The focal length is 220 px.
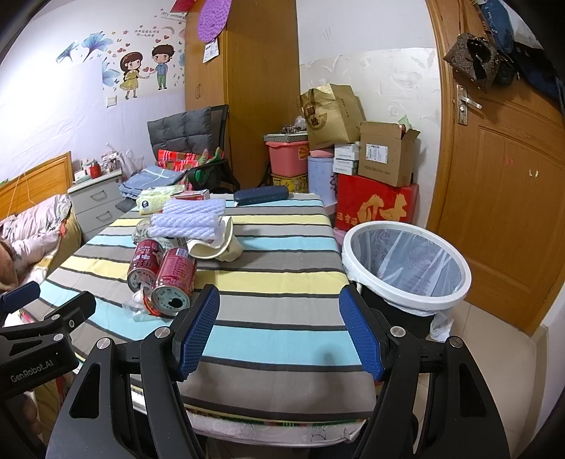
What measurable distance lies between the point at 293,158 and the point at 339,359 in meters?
1.110

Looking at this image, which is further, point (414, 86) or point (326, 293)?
point (414, 86)

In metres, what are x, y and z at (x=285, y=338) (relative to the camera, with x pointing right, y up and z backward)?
(0.008, -0.105, -0.202)

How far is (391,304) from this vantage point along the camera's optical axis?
0.241 m

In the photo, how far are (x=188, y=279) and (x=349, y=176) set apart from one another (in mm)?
937

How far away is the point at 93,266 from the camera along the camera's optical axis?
0.998ft

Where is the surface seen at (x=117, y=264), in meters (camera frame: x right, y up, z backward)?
(-0.289, -0.056, -0.314)

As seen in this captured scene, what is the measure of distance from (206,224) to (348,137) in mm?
844

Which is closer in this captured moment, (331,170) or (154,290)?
(154,290)

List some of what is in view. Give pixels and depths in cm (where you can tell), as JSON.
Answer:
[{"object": "dark blue case", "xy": [261, 195], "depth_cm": 55.1}, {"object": "wooden door", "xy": [505, 194]}, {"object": "cans", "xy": [175, 278], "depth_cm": 22.0}]

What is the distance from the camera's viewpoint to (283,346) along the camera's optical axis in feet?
0.631

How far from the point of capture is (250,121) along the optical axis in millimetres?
1111

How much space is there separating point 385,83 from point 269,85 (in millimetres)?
667

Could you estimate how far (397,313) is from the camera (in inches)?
9.45

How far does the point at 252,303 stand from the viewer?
0.247 meters

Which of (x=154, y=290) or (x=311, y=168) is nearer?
(x=154, y=290)

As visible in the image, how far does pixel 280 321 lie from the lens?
0.728ft

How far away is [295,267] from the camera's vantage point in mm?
309
